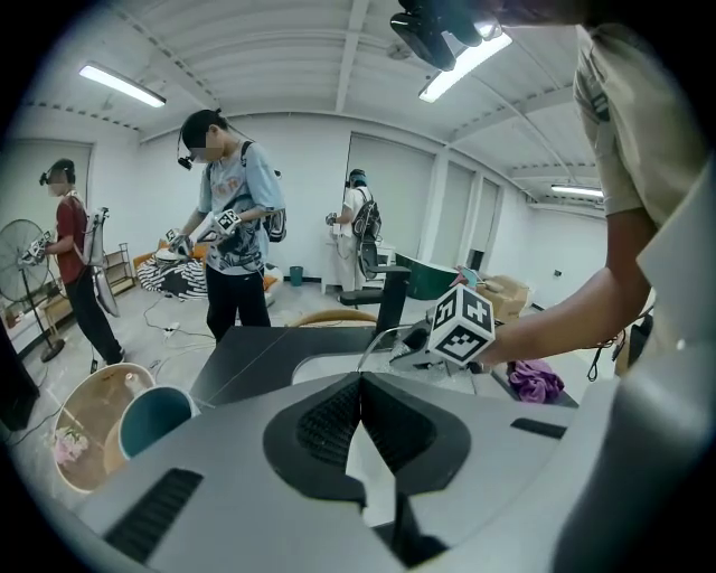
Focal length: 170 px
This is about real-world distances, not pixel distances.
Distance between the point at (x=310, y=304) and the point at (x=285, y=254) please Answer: 105 cm
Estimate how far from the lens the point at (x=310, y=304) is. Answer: 215 cm
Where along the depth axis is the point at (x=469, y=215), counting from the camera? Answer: 293 cm
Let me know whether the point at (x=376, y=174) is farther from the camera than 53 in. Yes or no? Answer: yes
